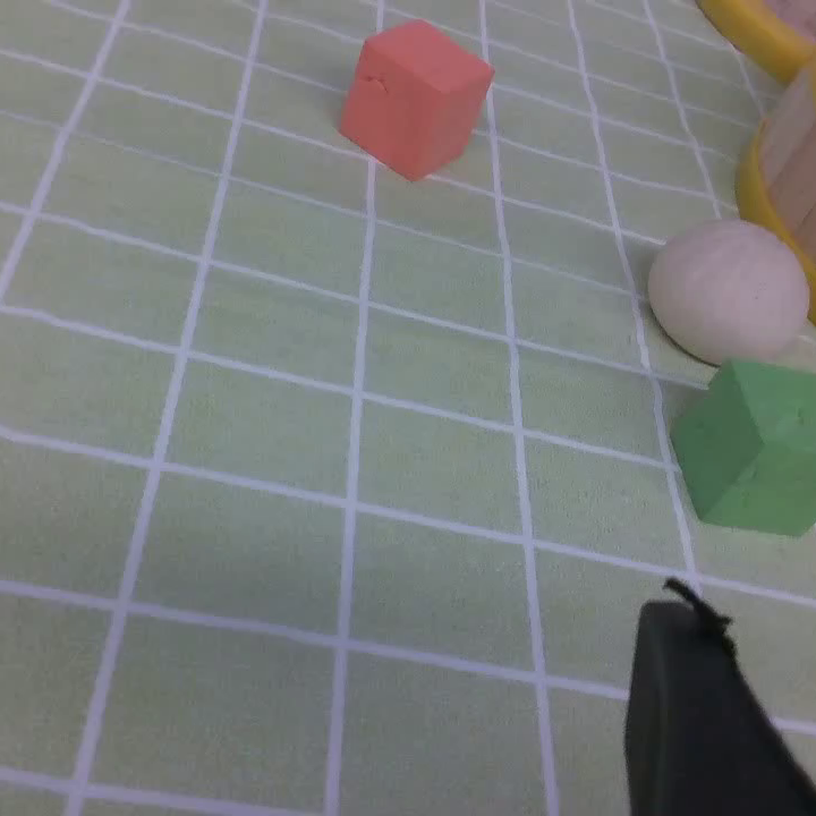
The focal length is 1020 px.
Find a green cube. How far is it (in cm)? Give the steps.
Pixel: (768, 448)
Edges: (757, 530), (783, 366)
Size in pixels = √((783 − 757)² + (530 − 366)²) = 166 px
Actual size ≈ 4.8 cm
Distance from the camera = focal length × actual size / size in pixels = 1020 × 4.8 / 166 = 29.5 cm
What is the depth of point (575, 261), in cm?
36.0
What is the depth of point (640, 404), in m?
0.321
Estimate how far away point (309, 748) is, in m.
0.212
